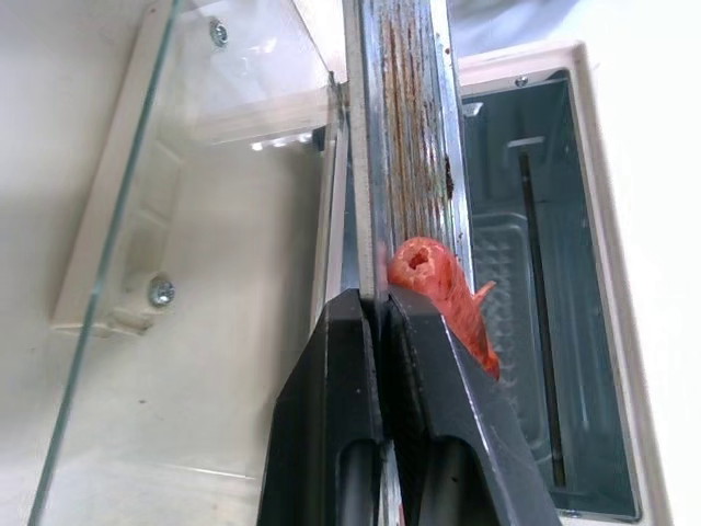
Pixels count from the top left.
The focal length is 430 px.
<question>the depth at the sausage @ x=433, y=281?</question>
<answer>96 mm.</answer>
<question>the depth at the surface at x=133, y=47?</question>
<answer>192 mm.</answer>
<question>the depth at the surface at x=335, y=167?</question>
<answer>291 mm.</answer>
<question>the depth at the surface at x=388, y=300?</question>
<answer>88 mm.</answer>
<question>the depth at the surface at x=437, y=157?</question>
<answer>159 mm.</answer>
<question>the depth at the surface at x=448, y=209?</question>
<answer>165 mm.</answer>
